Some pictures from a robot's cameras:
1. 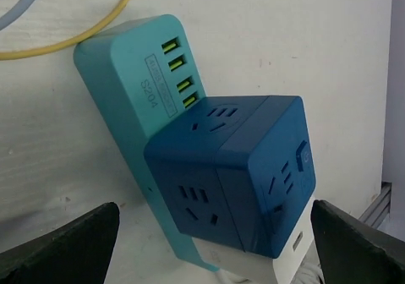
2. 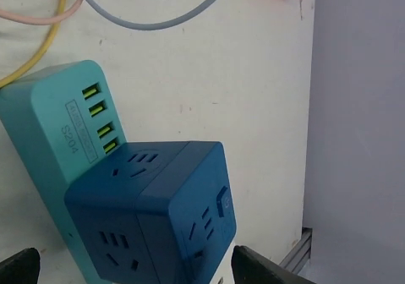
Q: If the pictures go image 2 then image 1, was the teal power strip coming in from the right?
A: no
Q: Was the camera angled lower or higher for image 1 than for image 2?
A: lower
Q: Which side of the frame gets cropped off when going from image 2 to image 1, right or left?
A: right
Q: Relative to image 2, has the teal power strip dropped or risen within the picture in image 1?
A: risen
